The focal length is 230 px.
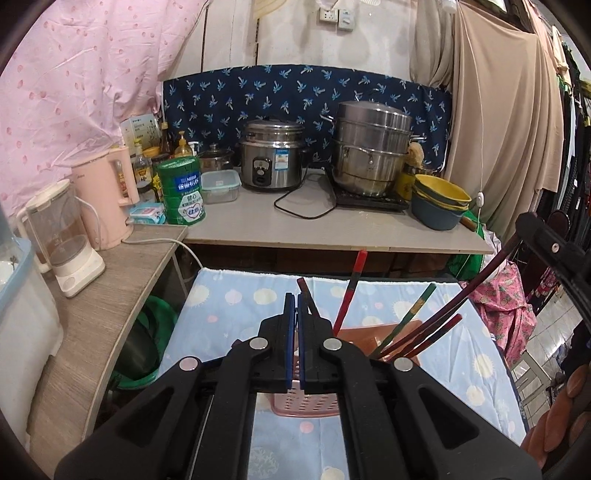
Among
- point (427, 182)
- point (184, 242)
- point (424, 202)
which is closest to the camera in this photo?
point (184, 242)

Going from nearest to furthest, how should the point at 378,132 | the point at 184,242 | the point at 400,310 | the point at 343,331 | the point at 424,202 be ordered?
the point at 343,331, the point at 400,310, the point at 184,242, the point at 378,132, the point at 424,202

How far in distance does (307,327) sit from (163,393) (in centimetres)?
6.5

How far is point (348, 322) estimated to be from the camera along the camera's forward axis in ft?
1.326

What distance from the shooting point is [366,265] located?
763 mm

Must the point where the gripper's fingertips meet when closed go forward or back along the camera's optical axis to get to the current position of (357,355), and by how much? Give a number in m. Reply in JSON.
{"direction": "back", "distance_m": 0.059}

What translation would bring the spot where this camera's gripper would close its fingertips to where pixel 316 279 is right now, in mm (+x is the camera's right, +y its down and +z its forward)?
(45, 54, 364)

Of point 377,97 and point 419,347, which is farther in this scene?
point 377,97

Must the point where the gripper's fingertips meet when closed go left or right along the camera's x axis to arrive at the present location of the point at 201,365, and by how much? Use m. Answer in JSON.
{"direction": "left", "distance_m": 0.033}

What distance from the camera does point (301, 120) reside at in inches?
36.83

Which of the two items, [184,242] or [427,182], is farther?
[427,182]

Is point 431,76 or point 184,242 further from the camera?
point 431,76

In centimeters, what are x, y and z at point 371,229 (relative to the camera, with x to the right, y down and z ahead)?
(22.9, -3.2, 67.0)

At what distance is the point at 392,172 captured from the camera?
2.361ft

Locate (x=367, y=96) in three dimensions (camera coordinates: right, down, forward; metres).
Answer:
(0.326, -0.652, 0.852)

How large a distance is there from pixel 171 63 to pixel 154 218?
2.733 ft

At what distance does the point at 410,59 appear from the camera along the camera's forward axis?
807 mm

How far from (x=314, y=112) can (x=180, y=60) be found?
30.46 inches

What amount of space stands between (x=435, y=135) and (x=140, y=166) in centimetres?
128.4

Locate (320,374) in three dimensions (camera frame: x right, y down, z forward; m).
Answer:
(0.008, 0.046, 0.067)

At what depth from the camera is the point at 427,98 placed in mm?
801

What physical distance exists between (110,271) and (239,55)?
1072 mm

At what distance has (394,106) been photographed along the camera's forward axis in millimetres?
875

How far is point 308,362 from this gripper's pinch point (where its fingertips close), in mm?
58

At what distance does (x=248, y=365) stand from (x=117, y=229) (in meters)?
0.599

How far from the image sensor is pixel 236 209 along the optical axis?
0.709 metres

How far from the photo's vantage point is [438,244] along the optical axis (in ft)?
2.067
